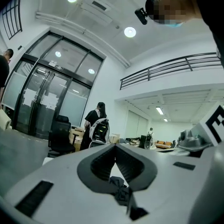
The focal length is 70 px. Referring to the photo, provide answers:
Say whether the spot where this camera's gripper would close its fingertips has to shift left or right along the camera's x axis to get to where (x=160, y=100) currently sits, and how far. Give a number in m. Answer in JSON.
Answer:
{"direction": "right", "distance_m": 1.972}

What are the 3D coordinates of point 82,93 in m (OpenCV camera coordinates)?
(-1.262, -0.761, 2.608)

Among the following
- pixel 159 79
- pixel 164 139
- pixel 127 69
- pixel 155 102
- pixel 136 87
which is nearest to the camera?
pixel 159 79

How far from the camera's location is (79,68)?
244.7 cm

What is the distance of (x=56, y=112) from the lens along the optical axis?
199.9cm

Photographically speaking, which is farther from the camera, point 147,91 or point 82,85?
point 82,85

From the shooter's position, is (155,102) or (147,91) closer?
(147,91)

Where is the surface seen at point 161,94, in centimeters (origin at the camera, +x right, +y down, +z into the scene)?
(175.5, -62.4, 197.6)

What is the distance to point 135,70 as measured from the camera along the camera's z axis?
9.496ft

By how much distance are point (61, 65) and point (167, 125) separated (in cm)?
795.0

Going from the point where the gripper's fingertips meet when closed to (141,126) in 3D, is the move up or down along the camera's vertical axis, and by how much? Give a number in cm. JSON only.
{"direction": "down", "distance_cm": 113.8}

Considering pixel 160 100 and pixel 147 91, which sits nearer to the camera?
pixel 147 91

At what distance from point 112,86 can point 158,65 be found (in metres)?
2.247

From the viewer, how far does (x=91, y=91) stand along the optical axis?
103.14 inches

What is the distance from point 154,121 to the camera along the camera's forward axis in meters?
5.511

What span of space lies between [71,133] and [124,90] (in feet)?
8.543

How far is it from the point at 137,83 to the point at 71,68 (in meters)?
2.852

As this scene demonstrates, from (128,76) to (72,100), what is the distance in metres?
2.768

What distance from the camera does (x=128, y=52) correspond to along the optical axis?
9.098 feet

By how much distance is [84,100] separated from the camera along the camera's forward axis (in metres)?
2.671

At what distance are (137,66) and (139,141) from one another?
4968mm

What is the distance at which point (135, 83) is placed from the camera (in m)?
2.639

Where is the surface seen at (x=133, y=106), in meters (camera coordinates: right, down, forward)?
(1.359, -0.353, 4.091)

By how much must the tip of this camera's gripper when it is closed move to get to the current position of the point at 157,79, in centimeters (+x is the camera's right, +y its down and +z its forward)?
(143.6, -110.3, 160.2)

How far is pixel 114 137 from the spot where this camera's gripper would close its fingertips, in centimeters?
247.8

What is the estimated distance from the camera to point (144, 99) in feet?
9.451

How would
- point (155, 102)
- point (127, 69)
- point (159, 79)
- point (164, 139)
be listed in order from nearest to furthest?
point (159, 79) → point (155, 102) → point (127, 69) → point (164, 139)
